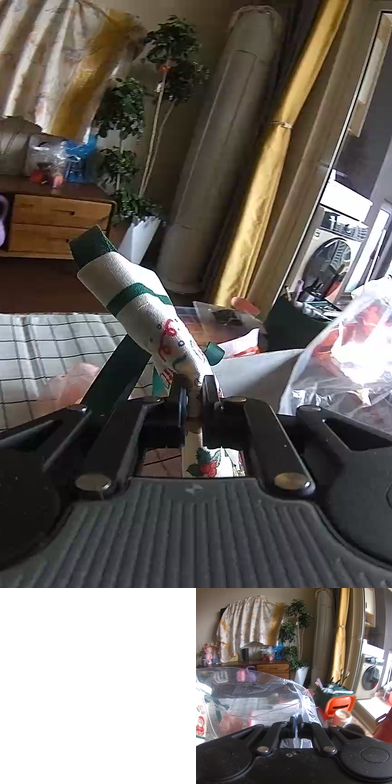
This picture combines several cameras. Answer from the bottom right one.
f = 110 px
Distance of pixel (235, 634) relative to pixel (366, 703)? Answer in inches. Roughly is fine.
96 in
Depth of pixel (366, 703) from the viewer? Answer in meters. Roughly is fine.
1.61 m or so.
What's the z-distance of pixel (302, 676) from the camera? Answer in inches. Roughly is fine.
About 71 in.
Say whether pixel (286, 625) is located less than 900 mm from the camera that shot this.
No
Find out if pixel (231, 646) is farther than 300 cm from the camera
No
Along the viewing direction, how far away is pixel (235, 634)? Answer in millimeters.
1506 mm, roughly.
